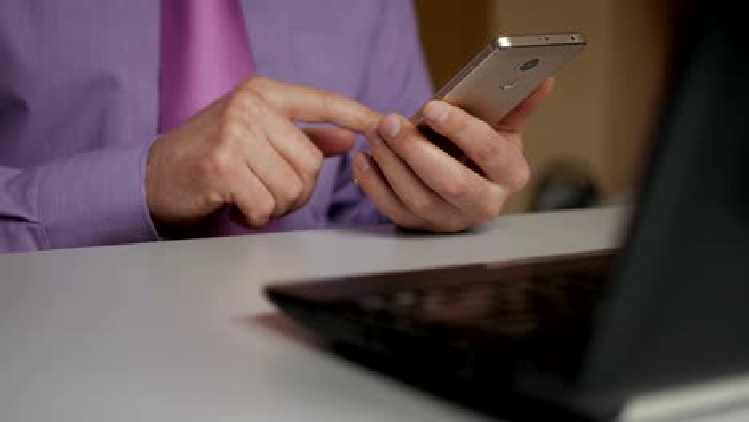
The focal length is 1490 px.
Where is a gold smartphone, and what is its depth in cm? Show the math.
Pixel: (503, 79)
Edge pixels: (424, 135), (581, 34)
Apparent span = √((581 - 424)² + (135 - 34)²) = 187 px
Actual span ≈ 11.2 cm
Depth = focal length × actual span / apparent span = 1490 × 11.2 / 187 = 89.2 cm
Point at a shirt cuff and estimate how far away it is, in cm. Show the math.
Pixel: (96, 199)
Edge pixels: (40, 214), (144, 183)
Apparent span = √((144 - 40)² + (214 - 183)²) = 109 px
Actual span ≈ 7.2 cm
Depth = focal length × actual span / apparent span = 1490 × 7.2 / 109 = 98.4 cm
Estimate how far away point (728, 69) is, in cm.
52.8
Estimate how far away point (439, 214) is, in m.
0.949
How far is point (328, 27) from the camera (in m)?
1.214
